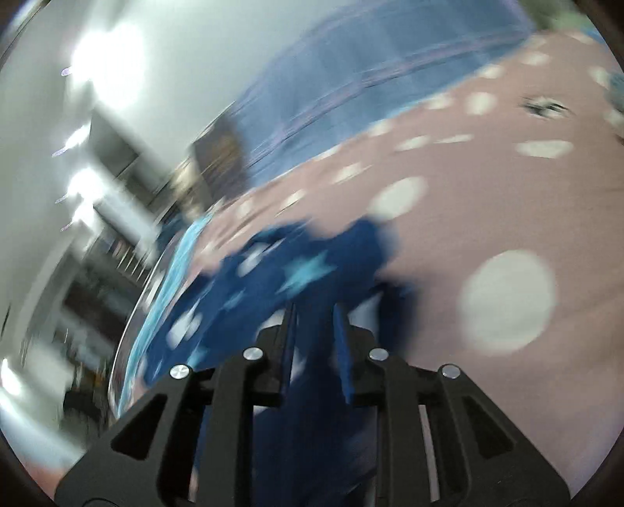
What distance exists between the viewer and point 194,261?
2.680ft

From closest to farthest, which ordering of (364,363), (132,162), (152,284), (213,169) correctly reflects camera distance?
1. (364,363)
2. (152,284)
3. (213,169)
4. (132,162)

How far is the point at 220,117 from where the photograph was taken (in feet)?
3.853

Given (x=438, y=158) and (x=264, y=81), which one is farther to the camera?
(x=264, y=81)

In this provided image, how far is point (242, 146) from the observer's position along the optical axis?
1159mm

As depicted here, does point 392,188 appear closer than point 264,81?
Yes

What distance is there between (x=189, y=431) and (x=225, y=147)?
1.408m

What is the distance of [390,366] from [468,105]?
58.3 centimetres

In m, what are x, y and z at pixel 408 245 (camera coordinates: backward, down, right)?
(-0.209, -0.003, 0.090)

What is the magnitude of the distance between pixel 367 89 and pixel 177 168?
144.1cm

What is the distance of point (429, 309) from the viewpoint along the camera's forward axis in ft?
0.512

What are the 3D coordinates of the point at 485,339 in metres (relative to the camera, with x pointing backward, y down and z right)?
(-0.111, 0.057, 0.108)

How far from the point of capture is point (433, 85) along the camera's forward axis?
58.3 cm

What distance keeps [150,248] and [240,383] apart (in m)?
3.737

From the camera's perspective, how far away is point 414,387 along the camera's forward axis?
0.058m

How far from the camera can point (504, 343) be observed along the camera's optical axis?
9.9 cm

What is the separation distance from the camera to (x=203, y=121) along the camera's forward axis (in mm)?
1301

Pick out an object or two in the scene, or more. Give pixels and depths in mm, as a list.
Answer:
- wall [188, 71]: 1037 mm
